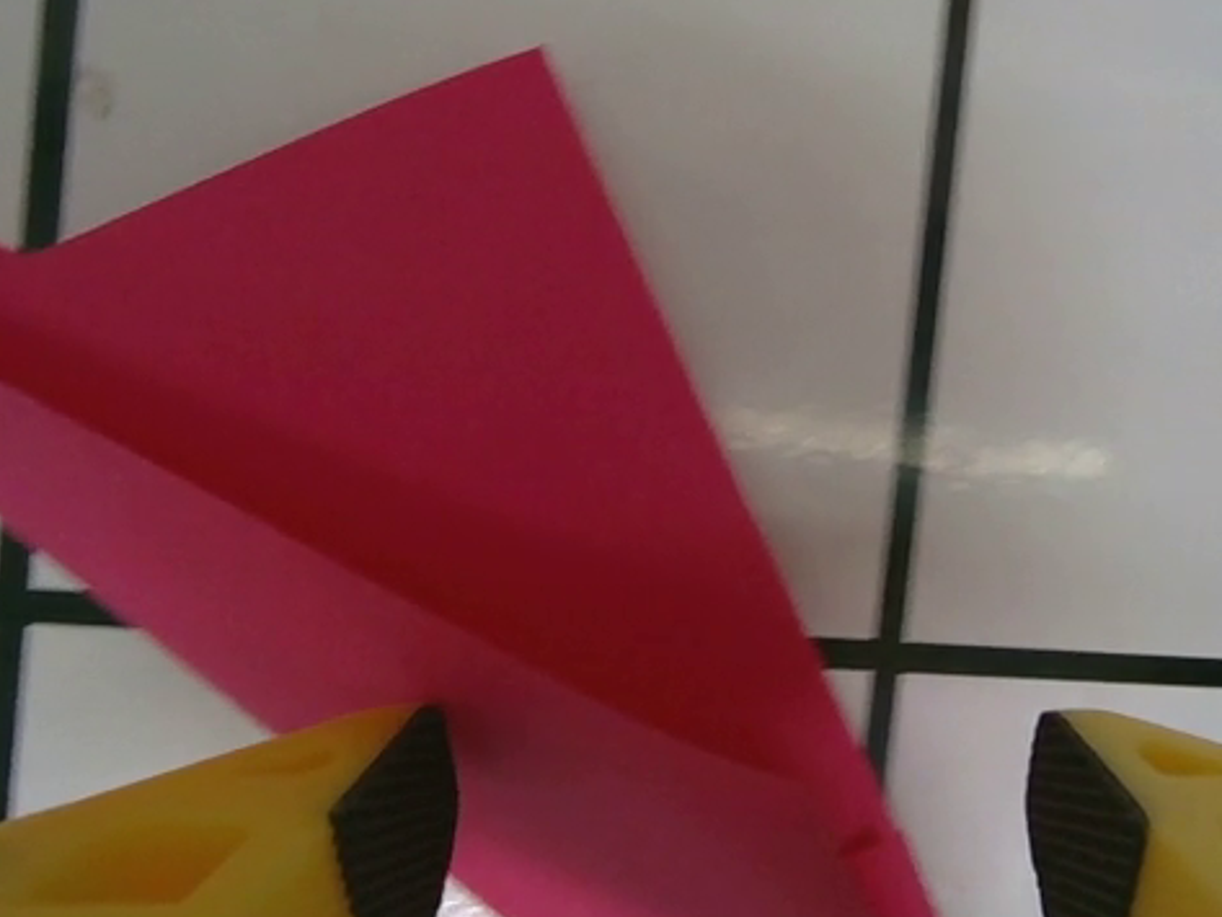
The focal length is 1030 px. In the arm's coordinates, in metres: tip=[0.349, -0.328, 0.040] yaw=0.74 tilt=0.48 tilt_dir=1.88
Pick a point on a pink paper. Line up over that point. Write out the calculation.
Pink paper: at (350, 414)
Spot straight below the gripper: (695, 676)
Error right in the image: about -0.037 m
Error up in the image: about 0.031 m
Image right, in the arm's axes = (cos(yaw), sin(yaw)) = (cos(0.74), sin(0.74)) = (0.738, 0.674)
Image up, in the arm's axes = (-sin(yaw), cos(yaw)) = (-0.674, 0.738)
Move = error right * image right + error up * image up = -0.037 * (0.738, 0.674) + 0.031 * (-0.674, 0.738) = (-0.048, -0.002) m
New position = tip + move = (0.349, -0.328) + (-0.048, -0.002) = (0.301, -0.330) m
Length of the move = sqrt((-0.048)^2 + (-0.002)^2) = 0.048 m
Lined up to begin with (within 0.02 m)? 0.048 >= 0.02, so no
